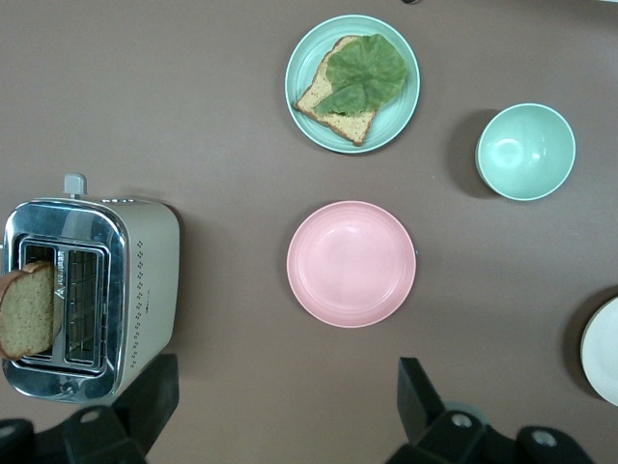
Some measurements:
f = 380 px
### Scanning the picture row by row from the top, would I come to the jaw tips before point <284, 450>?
Yep.

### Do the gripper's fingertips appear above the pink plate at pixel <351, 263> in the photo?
Nope.

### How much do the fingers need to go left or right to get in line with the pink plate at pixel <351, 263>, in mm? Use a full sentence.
To line the gripper up with the pink plate at pixel <351, 263>, it needs to move 74 mm to the right.

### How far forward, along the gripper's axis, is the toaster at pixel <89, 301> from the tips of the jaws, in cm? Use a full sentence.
Depth-wise, along the approach, the toaster at pixel <89, 301> lies in front of the fingers by 29.2 cm.

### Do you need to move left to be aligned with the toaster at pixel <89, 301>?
Yep.

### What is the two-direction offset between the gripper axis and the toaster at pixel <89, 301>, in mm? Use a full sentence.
The sideways and vertical offset from the gripper's axis to the toaster at pixel <89, 301> is 266 mm to the left and 44 mm down.

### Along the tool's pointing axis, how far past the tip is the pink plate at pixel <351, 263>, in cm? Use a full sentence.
The approach depth from the fingertips to the pink plate at pixel <351, 263> is about 43.9 cm.

